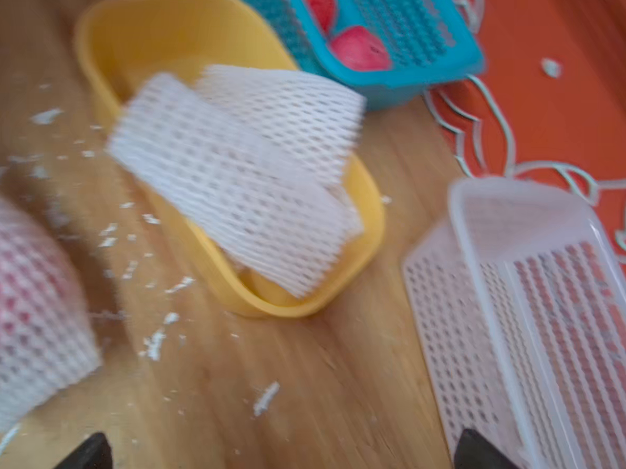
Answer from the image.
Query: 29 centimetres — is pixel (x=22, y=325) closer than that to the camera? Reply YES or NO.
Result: YES
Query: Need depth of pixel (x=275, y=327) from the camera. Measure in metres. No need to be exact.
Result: ~0.29 metres
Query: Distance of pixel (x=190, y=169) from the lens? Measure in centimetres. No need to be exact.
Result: ~19 centimetres
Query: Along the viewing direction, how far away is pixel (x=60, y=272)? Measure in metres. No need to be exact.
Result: ~0.17 metres
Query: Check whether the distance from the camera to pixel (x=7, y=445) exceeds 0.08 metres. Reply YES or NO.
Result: YES
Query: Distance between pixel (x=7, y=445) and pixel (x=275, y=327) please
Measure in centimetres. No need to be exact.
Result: ~18 centimetres
